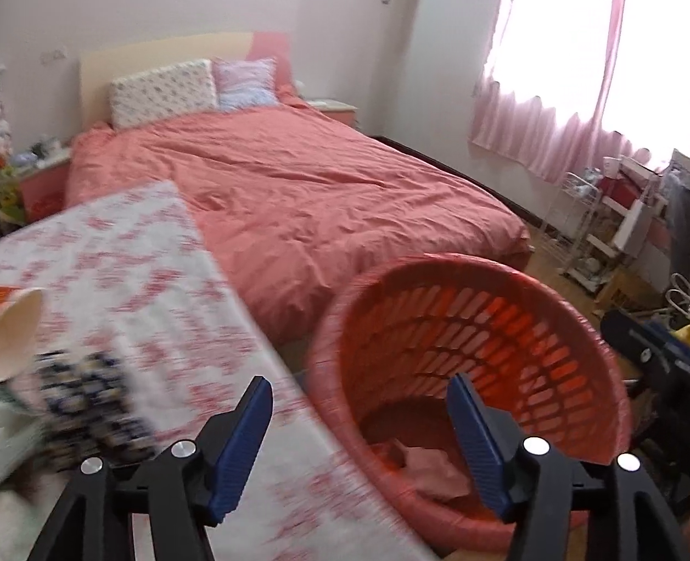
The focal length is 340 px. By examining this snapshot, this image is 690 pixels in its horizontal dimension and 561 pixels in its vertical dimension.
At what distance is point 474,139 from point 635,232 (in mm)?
1487

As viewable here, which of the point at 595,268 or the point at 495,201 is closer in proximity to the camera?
the point at 495,201

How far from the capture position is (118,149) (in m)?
1.306

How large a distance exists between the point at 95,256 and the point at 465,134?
275.6 centimetres

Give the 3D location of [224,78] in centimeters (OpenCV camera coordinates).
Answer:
(-80.2, -133.3, 184.5)

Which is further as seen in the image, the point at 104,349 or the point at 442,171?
the point at 442,171

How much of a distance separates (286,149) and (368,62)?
1928mm

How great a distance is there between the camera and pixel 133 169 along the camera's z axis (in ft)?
3.618

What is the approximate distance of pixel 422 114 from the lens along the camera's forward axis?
2715 millimetres

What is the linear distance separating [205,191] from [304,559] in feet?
3.341

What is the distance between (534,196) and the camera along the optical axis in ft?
7.030

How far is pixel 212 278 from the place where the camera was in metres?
0.267

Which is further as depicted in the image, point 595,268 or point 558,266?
point 558,266

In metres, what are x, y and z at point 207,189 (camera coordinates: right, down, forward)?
(-0.430, -0.285, 0.976)

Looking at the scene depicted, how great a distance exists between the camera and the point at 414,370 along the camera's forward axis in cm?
42.5

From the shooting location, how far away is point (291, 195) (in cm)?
97.7

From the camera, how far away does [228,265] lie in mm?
671

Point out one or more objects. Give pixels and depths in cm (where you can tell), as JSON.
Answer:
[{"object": "red slatted basket", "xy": [473, 267], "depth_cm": 34.0}, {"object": "rack", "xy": [609, 204], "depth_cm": 137.2}, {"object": "pink floral cloth", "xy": [144, 278], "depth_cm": 25.8}, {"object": "dark patterned wrapper", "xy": [83, 399], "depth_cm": 11.7}, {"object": "coral cover", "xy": [308, 196], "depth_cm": 97.5}, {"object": "tipped paper cup", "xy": [6, 333]}]
